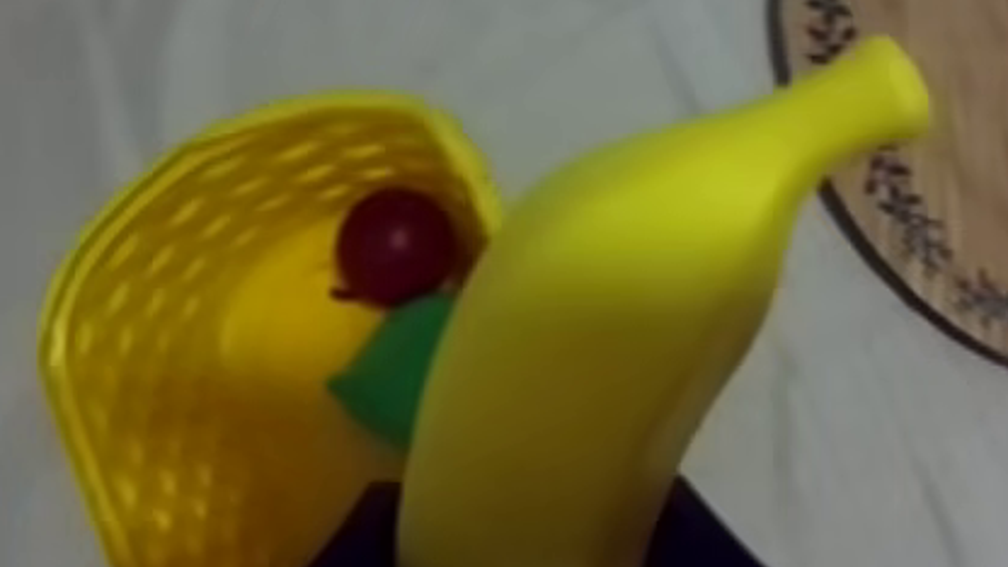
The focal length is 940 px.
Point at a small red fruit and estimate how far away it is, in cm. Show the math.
Position in the image: (398, 241)
Opposite edges: (335, 245), (466, 252)
Apparent size = sqrt((466 - 335)**2 + (252 - 245)**2) = 131 px
Real size ~ 5.6 cm
Distance from the camera = focal length * real size / apparent size = 940 * 5.6 / 131 = 40.2 cm
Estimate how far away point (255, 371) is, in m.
0.406
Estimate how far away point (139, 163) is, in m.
0.466
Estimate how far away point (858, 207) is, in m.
0.374
